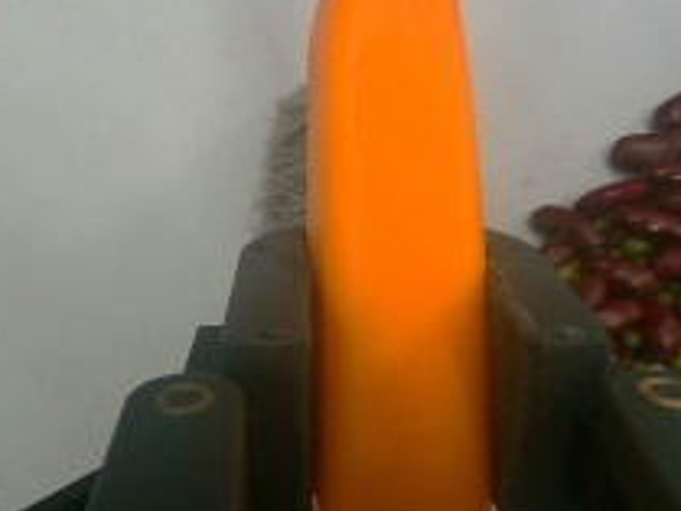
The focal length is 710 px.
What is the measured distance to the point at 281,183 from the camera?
16.4 cm

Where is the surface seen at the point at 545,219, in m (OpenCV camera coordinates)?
(0.045, -0.008, 0.159)

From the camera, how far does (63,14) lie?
0.582 feet

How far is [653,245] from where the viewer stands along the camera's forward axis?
15.3 centimetres

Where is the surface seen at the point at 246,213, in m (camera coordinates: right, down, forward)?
(-0.022, -0.009, 0.162)

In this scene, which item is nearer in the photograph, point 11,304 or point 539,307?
point 539,307

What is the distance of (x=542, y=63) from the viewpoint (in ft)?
0.56

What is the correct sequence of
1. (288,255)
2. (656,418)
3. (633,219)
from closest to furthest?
(656,418) < (288,255) < (633,219)

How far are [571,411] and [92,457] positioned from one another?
0.357 feet

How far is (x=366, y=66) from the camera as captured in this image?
8.2cm

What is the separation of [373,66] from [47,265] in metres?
0.11

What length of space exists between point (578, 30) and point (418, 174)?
0.364ft

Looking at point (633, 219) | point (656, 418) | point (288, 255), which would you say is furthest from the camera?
point (633, 219)

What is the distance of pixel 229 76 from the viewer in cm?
17.2

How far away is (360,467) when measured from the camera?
8.1 cm

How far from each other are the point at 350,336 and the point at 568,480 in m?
0.03

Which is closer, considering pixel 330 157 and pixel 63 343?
pixel 330 157

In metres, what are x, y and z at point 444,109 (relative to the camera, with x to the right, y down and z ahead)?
(0.012, -0.017, 0.084)

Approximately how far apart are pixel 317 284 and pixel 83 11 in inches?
4.98

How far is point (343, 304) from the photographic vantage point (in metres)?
0.08

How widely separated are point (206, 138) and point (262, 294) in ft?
0.30

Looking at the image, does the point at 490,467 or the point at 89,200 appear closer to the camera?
the point at 490,467

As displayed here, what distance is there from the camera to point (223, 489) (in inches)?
2.28
